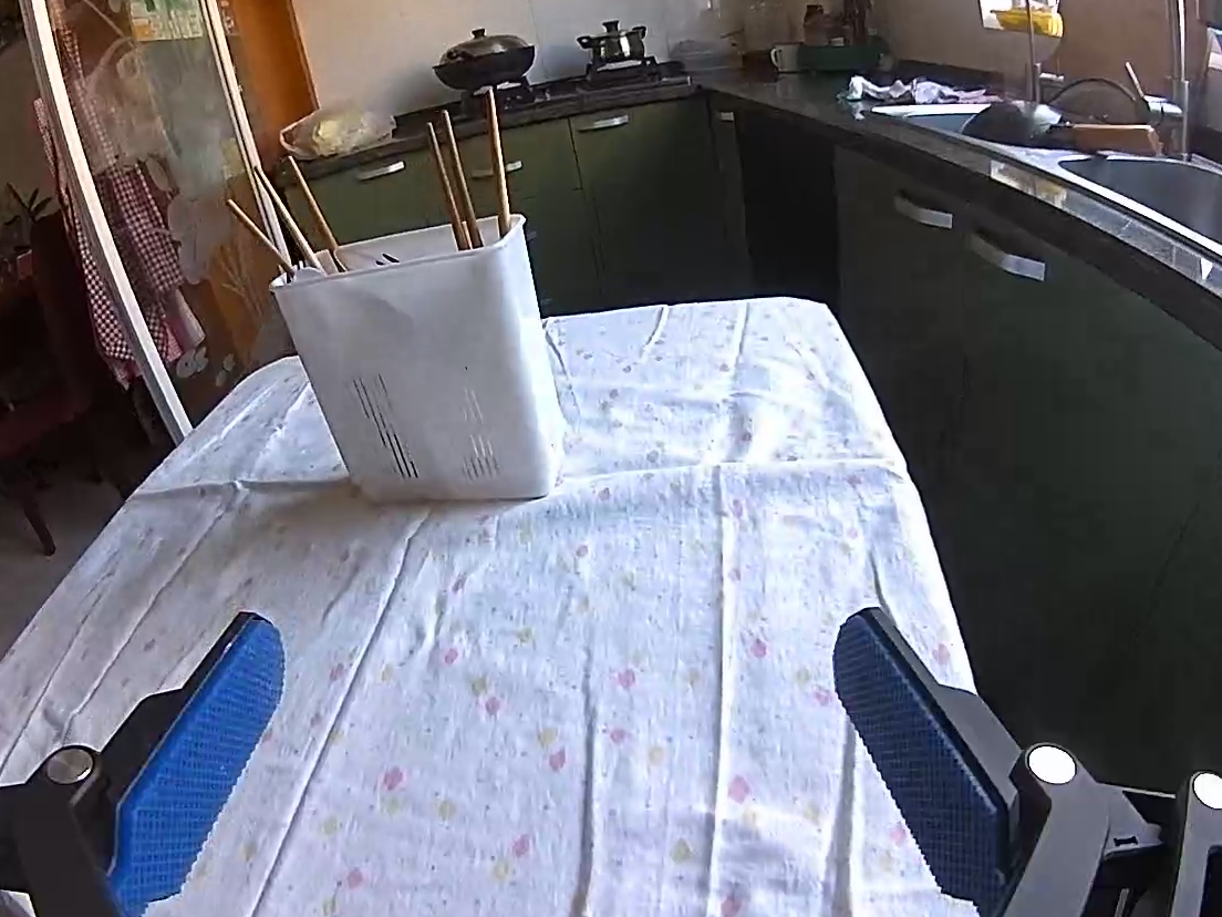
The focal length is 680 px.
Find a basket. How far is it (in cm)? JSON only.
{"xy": [423, 351], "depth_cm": 36.0}
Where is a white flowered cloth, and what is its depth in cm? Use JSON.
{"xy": [558, 851], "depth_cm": 22.1}
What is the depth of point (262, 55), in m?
1.837
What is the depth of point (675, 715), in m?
0.263
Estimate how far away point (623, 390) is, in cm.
49.5
